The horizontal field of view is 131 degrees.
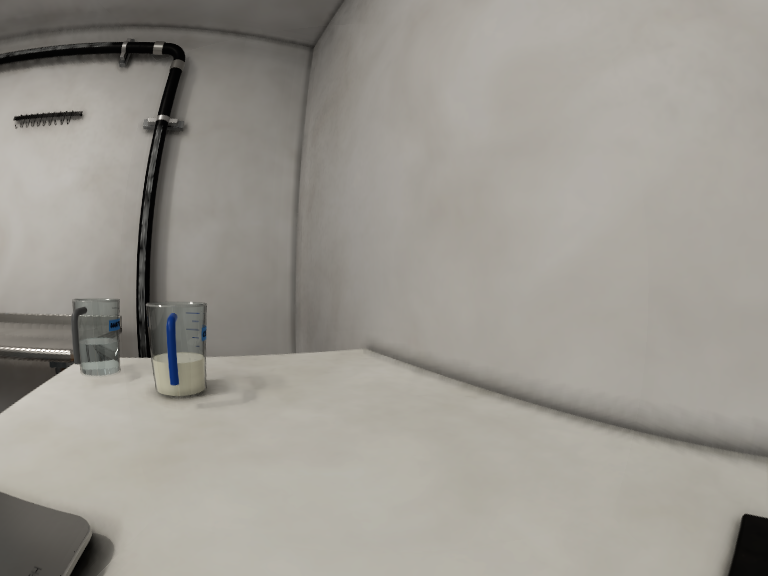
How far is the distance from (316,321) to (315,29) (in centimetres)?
164.3

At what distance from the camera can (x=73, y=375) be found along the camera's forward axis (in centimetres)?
45.0

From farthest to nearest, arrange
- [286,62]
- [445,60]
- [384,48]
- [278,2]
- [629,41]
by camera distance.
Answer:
[286,62], [278,2], [384,48], [445,60], [629,41]

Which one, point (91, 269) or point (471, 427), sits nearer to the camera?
point (471, 427)

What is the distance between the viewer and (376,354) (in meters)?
0.902

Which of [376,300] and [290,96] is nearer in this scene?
[376,300]

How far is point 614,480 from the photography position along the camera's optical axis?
0.231 metres

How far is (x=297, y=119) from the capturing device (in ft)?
5.504

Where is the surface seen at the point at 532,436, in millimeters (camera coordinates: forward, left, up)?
(359, -183, -183)

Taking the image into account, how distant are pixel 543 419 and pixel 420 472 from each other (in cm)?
21.8

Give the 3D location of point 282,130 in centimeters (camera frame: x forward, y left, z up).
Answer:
(163.9, 55.2, 85.7)

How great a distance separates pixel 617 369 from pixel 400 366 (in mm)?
490

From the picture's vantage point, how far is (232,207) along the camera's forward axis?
152.7cm

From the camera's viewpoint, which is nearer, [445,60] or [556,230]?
[556,230]

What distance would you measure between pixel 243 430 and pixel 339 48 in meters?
1.585

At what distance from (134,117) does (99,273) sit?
804 mm

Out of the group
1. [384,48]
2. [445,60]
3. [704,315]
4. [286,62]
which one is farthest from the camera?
[286,62]

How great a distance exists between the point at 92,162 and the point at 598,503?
6.663 ft

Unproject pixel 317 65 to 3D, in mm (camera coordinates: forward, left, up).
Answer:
(1577, 372, 1246)

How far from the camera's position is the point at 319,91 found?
1496 millimetres

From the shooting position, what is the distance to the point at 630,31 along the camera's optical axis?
0.289 m

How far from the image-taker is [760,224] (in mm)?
192

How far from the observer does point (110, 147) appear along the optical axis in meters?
1.179
